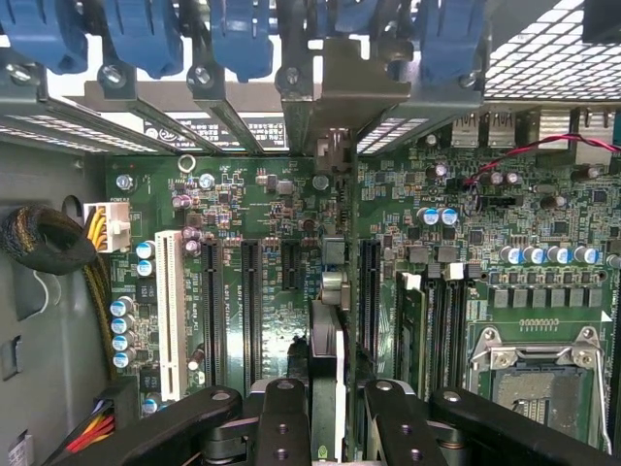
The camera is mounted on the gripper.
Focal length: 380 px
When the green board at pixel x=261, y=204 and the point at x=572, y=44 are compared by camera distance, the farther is the green board at pixel x=261, y=204.
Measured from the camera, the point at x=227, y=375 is 20.3 cm away.
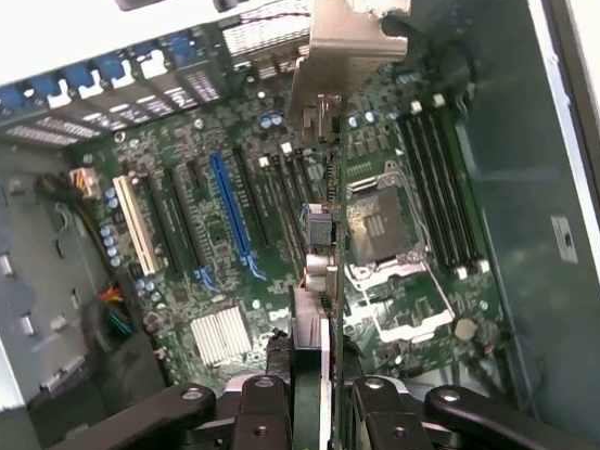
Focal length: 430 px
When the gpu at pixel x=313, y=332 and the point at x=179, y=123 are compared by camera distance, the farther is the point at x=179, y=123.
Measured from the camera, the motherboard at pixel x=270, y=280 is 37.6 cm away.
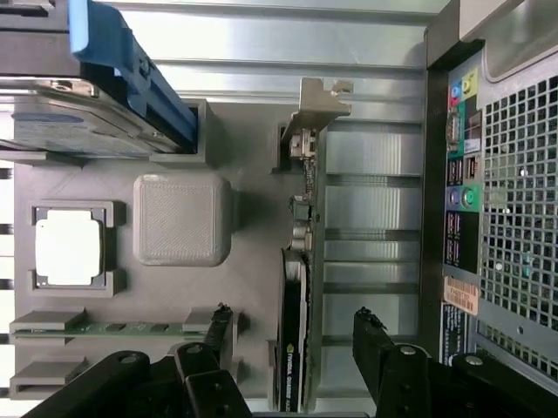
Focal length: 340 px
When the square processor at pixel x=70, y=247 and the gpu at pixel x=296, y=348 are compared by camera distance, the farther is the square processor.
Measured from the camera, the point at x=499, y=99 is 18.4 cm away.
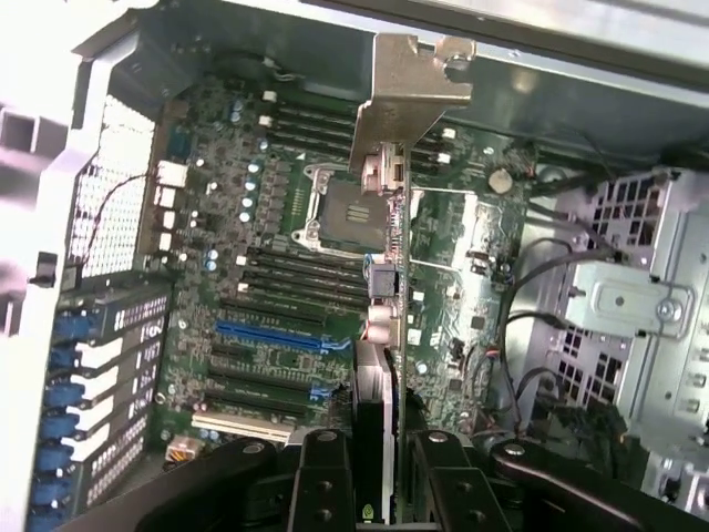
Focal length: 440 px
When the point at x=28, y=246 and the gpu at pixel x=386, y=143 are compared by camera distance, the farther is the point at x=28, y=246.
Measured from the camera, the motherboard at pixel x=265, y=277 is 36.8 cm away.
